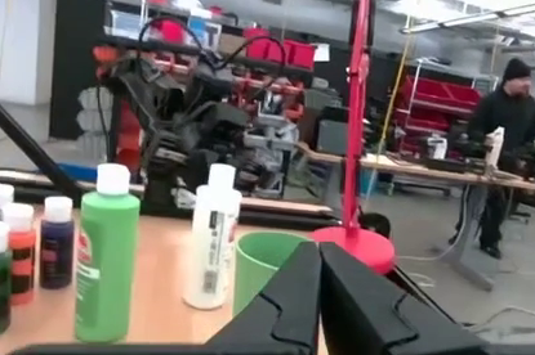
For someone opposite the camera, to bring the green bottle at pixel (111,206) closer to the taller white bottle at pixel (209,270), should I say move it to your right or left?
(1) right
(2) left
(2)

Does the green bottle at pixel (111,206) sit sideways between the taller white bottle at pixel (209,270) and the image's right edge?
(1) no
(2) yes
(1)

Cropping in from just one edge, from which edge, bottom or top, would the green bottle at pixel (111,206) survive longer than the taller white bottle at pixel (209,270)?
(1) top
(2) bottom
(2)

